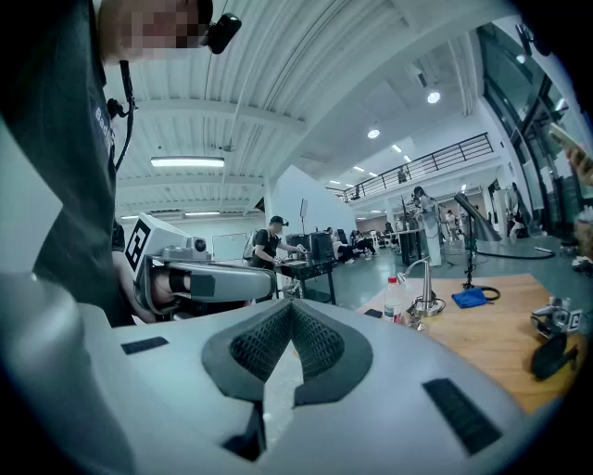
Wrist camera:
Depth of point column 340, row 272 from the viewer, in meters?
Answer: Maybe 3.164 m.
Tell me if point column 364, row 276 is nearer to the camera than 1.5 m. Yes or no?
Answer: No.
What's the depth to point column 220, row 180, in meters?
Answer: Somewhere near 3.028 m.
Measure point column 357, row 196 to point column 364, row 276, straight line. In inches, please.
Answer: Looks like 150.0 in.
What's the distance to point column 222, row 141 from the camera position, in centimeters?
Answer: Close to 192.1 cm.
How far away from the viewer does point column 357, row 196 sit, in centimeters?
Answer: The camera is 531.9 cm from point column 357, row 196.
